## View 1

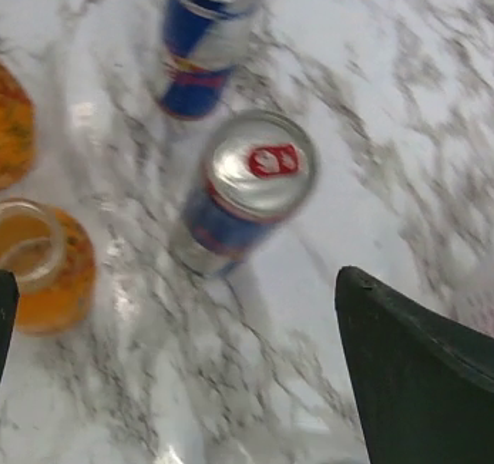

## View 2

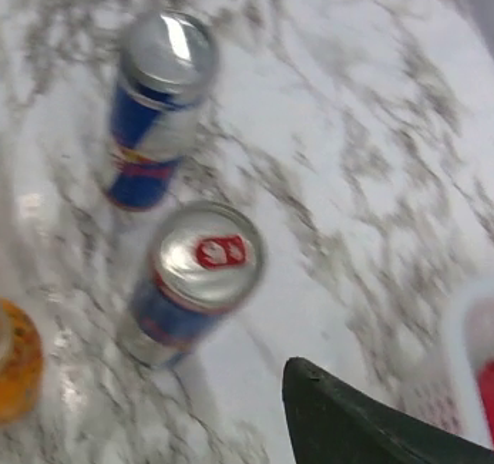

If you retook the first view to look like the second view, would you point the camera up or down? Up
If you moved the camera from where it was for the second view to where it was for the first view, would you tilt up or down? Down
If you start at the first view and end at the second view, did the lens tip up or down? Up
